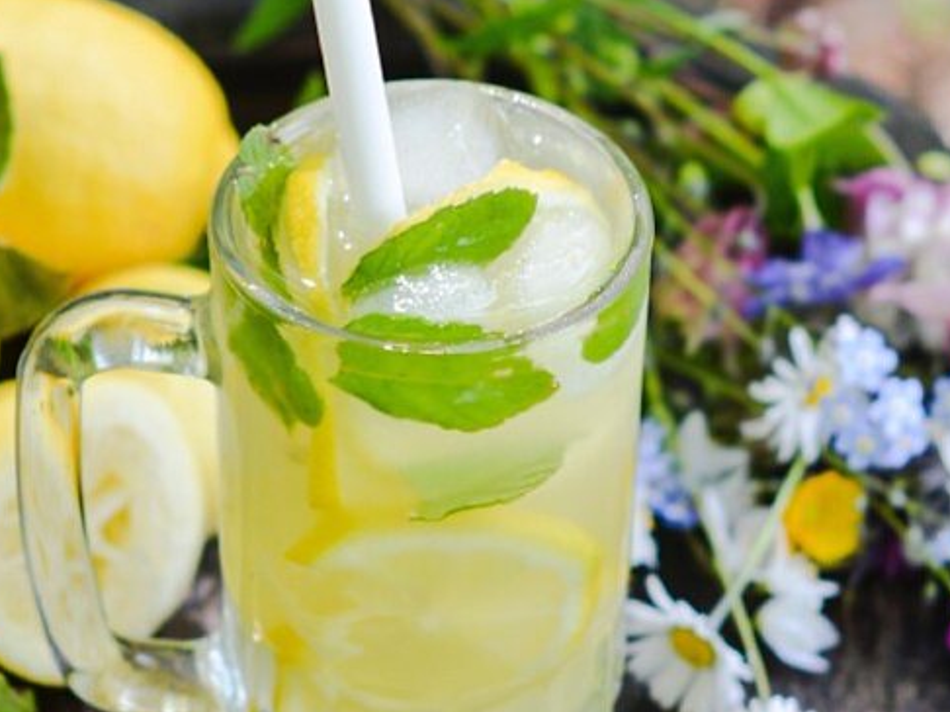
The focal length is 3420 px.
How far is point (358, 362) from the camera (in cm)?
57.1
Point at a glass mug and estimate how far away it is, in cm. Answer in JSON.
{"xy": [386, 529], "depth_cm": 59.1}
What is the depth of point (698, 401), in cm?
71.8
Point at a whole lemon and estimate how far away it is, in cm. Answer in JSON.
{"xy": [88, 124], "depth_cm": 71.3}
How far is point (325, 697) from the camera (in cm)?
62.0
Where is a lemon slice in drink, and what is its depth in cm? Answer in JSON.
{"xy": [440, 609], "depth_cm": 59.9}
